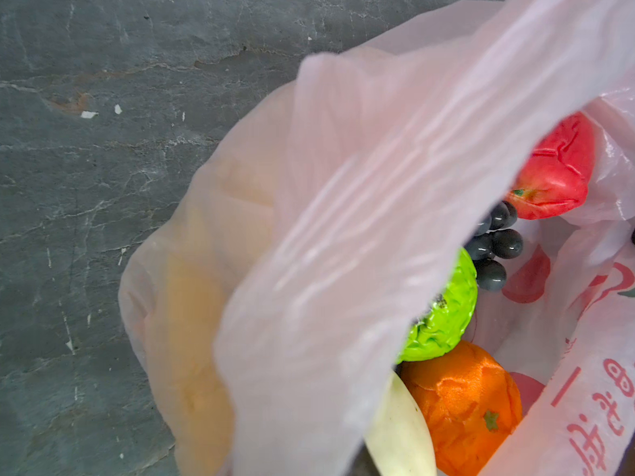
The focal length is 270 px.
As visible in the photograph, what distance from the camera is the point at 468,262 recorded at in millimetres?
146

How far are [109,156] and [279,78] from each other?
0.368 ft

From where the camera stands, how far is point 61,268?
137 mm

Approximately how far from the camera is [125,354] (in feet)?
0.458

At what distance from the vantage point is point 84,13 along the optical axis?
155 millimetres

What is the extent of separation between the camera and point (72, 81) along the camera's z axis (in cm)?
14.9

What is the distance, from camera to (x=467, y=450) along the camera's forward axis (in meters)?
0.136

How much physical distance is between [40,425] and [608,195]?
34.5 cm

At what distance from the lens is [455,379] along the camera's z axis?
14.6cm

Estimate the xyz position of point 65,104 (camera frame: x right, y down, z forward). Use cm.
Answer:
(-13.6, -6.8, 14.6)

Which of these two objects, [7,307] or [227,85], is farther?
[227,85]

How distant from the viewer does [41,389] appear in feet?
0.424

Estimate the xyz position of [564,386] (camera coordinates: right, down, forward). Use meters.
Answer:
(0.110, 0.062, 0.121)

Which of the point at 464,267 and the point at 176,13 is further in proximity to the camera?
the point at 176,13

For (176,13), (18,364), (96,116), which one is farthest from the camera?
(176,13)

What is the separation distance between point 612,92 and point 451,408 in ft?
0.648

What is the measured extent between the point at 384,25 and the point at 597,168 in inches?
7.27

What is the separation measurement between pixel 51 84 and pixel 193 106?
0.070 meters

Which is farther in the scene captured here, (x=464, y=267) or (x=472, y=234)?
(x=472, y=234)

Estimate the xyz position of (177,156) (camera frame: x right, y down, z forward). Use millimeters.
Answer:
(-82, -45, 159)

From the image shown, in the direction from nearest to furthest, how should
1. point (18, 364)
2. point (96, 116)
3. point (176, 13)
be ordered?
point (18, 364), point (96, 116), point (176, 13)

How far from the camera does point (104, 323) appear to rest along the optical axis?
139mm

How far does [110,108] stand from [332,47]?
152 mm
